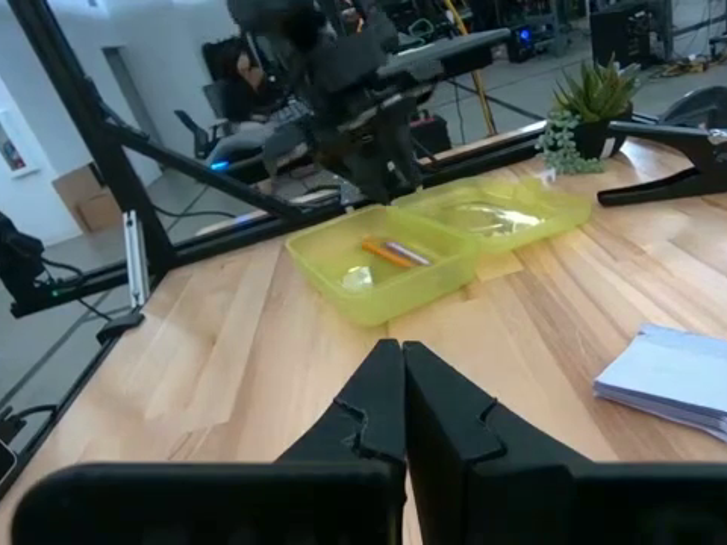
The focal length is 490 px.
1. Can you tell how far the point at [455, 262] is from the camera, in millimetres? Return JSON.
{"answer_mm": 441}
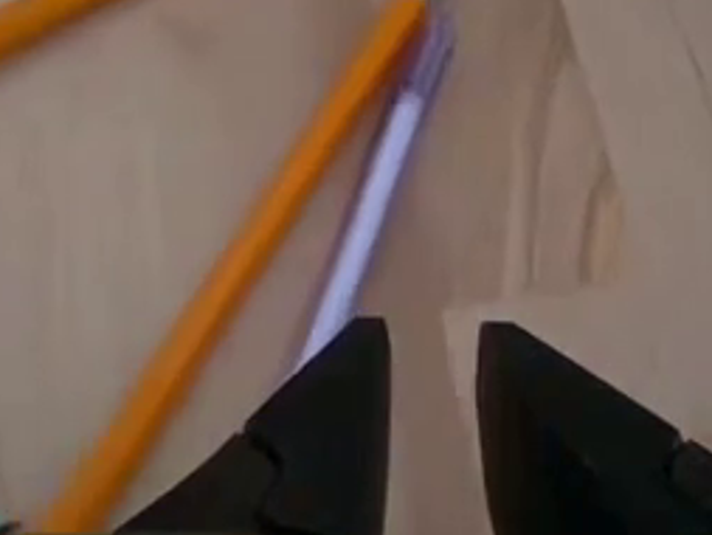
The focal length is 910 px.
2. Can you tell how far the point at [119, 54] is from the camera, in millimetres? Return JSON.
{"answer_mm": 181}
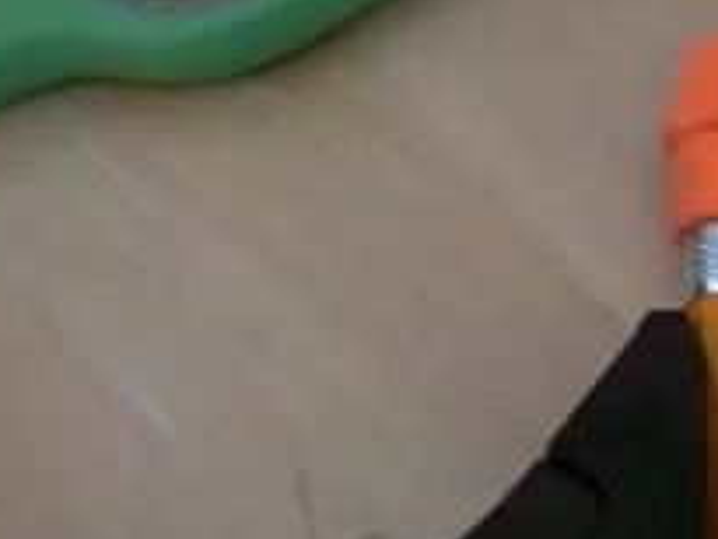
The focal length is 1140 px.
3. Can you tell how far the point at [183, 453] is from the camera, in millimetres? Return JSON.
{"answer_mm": 93}
